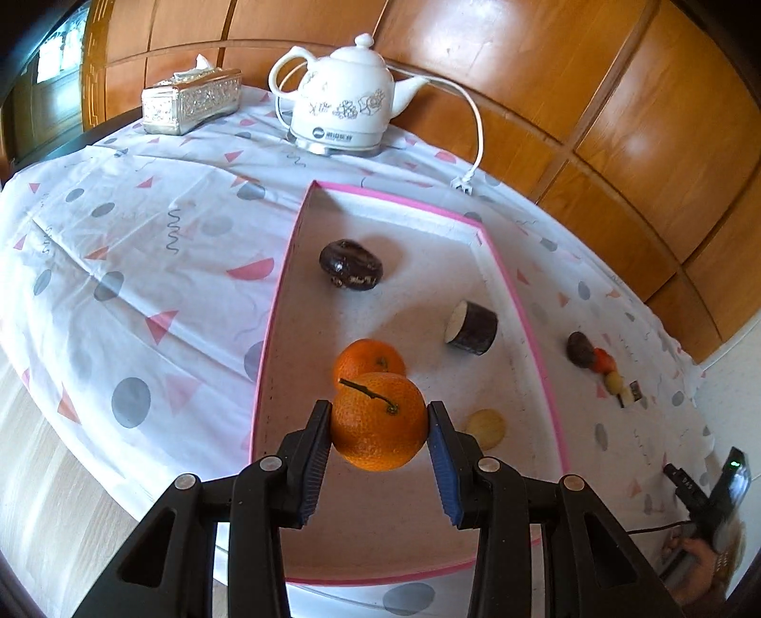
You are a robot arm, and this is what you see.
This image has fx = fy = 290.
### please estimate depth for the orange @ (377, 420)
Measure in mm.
96 millimetres

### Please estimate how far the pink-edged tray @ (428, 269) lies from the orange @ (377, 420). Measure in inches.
7.5 inches

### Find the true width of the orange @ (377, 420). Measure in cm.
3.5 centimetres

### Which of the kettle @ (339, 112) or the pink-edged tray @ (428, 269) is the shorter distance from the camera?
the pink-edged tray

